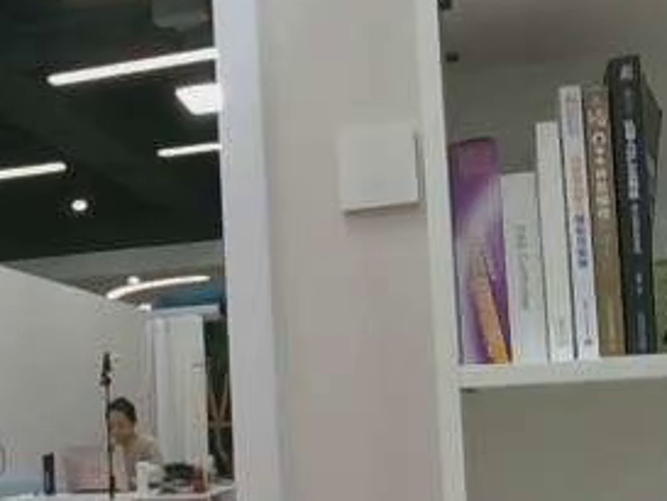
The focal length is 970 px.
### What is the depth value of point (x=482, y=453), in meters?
1.013m

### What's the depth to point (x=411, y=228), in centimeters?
107.7cm

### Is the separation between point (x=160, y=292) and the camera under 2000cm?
Yep

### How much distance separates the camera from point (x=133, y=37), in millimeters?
6696mm

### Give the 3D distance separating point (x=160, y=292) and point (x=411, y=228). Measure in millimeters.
5808mm

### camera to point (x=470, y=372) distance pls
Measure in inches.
31.6in

